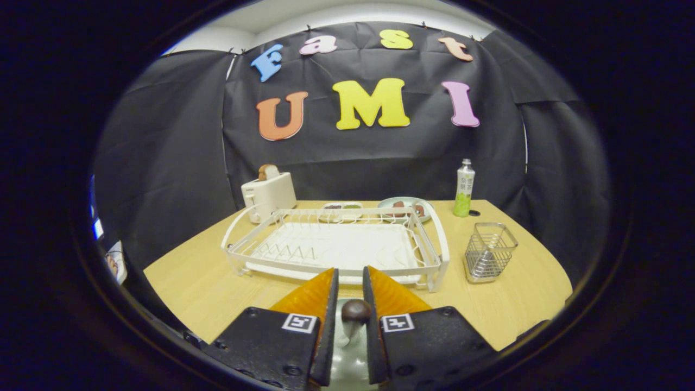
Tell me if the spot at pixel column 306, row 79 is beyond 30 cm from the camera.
Yep
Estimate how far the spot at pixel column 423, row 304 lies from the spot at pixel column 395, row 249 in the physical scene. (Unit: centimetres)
Around 31.1 cm
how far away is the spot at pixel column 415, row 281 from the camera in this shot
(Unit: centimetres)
Around 25.3 cm
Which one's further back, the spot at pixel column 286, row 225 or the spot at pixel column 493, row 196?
The spot at pixel column 493, row 196
